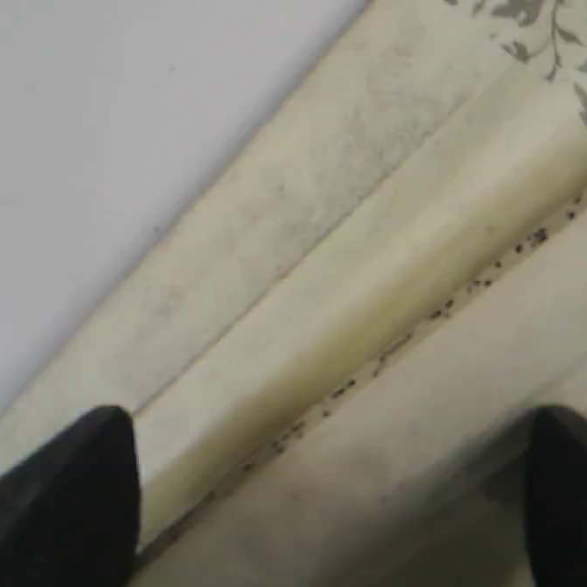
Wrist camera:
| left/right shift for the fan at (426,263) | Right 0.017 m |
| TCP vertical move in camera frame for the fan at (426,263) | Up |
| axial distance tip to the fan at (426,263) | 0.022 m |
